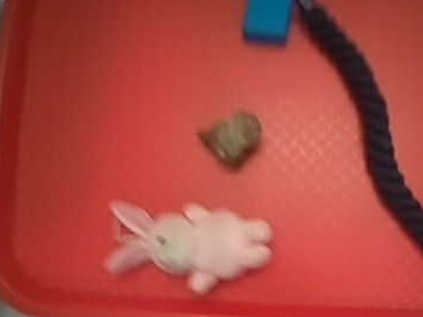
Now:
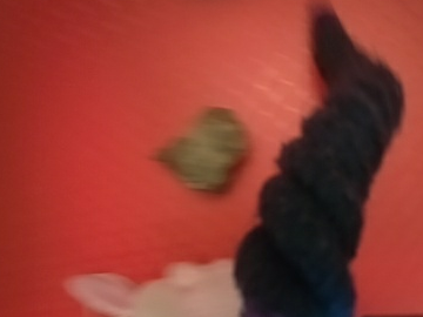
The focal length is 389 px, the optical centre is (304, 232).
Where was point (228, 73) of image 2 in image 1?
[259, 95]
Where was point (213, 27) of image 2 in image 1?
[256, 65]
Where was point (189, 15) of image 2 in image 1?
[242, 55]
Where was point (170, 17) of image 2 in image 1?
[230, 54]
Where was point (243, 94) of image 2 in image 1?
[266, 109]
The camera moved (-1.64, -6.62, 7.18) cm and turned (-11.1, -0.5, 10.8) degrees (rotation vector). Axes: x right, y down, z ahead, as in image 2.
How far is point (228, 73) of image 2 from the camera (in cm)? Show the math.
In image 1: (259, 95)
Lens distortion: small
Corrected for the turn = (259, 95) rotated by (11.1, 0.5, -10.8) degrees = (224, 16)
Shift in y = 16 − 73 = -57 px
Pixels from centre = 16 − 232 = -216 px
Depth = (focal length × move down − pixels from centre × move ahead) / shift = (389 × (-6.62) − (-216) × 7.18) / (-57) = (-2575.18 − (-1550.88)) / (-57) = -1024.3 / (-57) = 18.0 cm
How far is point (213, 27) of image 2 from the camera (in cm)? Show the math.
In image 1: (256, 65)
Lens distortion: too large to triangulate
Depth ≈ 17.7 cm
